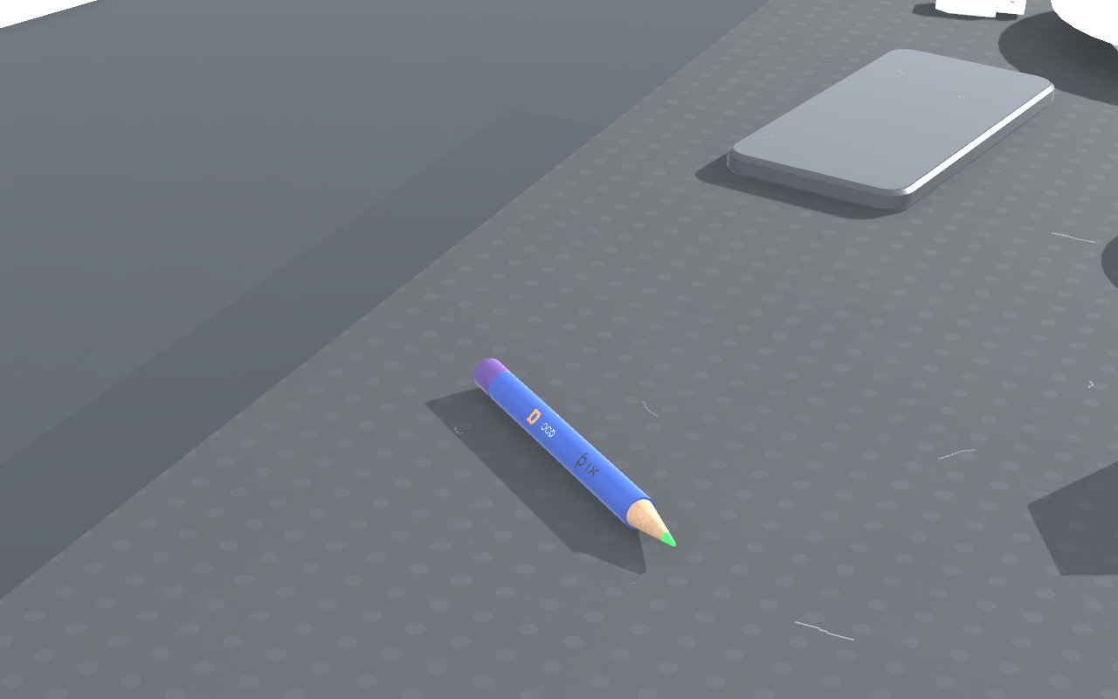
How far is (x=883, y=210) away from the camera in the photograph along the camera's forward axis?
754mm

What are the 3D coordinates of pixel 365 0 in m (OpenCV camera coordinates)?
(-0.357, -0.644, 4.005)

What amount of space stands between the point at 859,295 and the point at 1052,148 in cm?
16.2

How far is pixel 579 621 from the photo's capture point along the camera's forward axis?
52.1 centimetres

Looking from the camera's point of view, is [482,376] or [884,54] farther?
[884,54]

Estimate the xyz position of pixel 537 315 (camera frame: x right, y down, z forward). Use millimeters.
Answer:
(-7, -10, 673)

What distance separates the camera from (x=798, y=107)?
0.823 metres

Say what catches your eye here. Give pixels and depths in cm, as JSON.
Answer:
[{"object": "pen", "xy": [571, 450], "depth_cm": 58.0}]

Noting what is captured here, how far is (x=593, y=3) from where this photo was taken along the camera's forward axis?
4.019 metres

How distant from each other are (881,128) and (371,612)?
0.359 m

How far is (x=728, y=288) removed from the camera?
69.4 centimetres

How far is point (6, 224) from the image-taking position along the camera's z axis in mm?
3037

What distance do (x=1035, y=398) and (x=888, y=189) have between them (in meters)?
0.142

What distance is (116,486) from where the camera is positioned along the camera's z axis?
2.394m

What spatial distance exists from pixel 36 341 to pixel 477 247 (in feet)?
6.849

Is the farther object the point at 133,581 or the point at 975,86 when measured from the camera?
the point at 975,86

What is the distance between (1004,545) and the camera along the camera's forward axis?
21.92 inches
